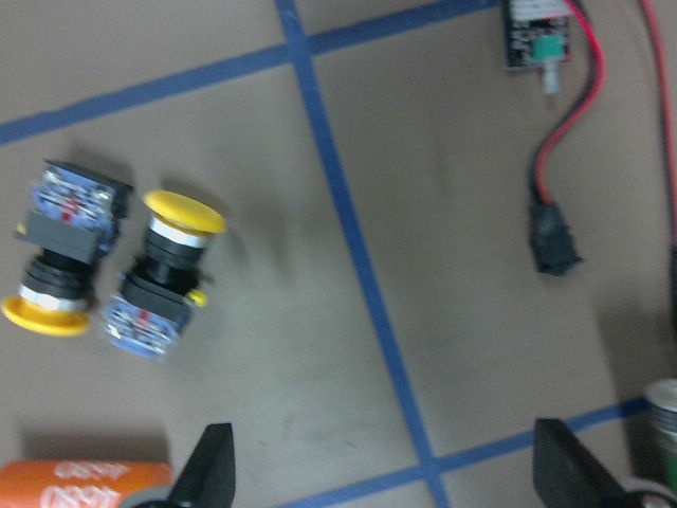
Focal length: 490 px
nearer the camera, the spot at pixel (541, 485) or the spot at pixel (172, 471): The spot at pixel (541, 485)
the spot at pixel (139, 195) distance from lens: 25.8 centimeters
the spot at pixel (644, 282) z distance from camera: 28.0 centimeters
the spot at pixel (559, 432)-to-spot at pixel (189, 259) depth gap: 10.5 centimeters
